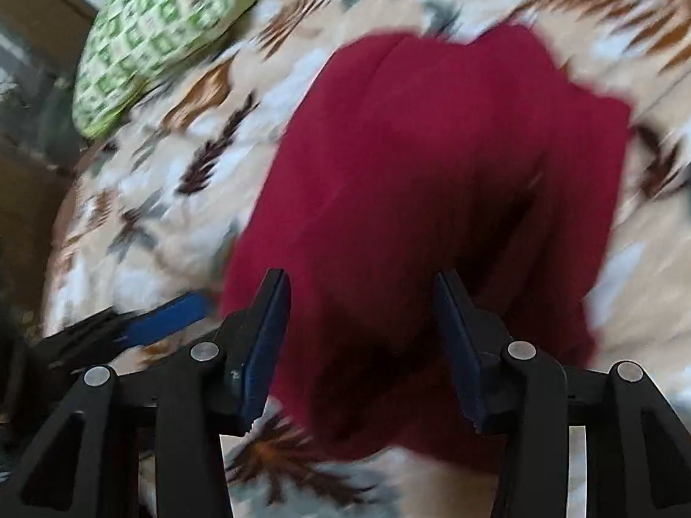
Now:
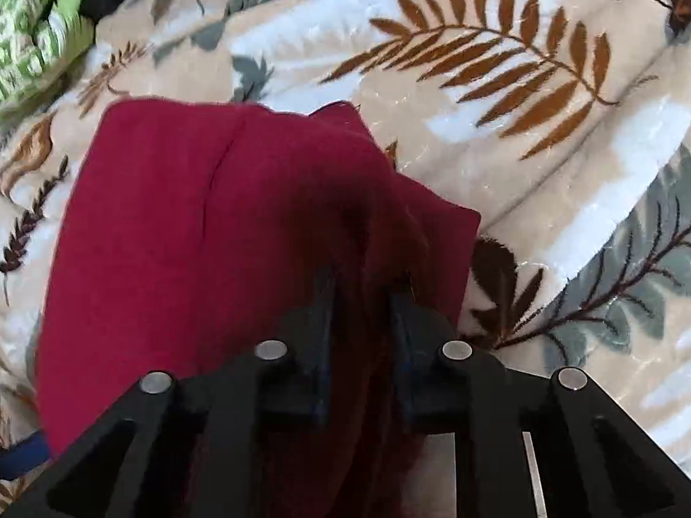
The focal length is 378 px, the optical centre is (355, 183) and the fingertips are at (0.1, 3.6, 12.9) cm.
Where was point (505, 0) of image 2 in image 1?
out of view
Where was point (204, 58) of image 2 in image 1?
[392, 5]
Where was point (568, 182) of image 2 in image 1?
out of view
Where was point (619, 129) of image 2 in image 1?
out of view
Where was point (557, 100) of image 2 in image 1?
[678, 33]
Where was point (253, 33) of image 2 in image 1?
out of view
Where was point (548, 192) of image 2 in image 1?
[678, 93]
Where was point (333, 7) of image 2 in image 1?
out of view
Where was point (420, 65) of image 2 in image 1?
[577, 7]
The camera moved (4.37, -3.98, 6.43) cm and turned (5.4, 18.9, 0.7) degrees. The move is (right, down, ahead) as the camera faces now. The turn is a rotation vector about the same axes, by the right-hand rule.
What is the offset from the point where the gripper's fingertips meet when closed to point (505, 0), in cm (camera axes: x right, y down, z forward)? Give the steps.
In image 1: out of view, so can't triangulate
Estimated depth ~ 21.1 cm
Right of the camera ~ 9.8 cm
Down from the camera ~ -11.9 cm
From the fingertips = (right, down, depth) - fingertips = (9.8, -11.9, 21.1) - (0.1, 3.6, 12.9) = (9.7, -15.5, 8.2) cm
If I closed now, would that point be between the fingertips? no
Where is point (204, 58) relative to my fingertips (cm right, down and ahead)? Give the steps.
In image 1: (392, 5)
Lens distortion: too large to triangulate
Estimated depth ~ 26.8 cm
Right of the camera ~ -11.8 cm
Down from the camera ~ -9.7 cm
From the fingertips = (right, down, depth) - fingertips = (-11.8, -9.7, 26.8) - (0.1, 3.6, 12.9) = (-11.9, -13.3, 13.9) cm
If I closed now, would that point be between the fingertips? no
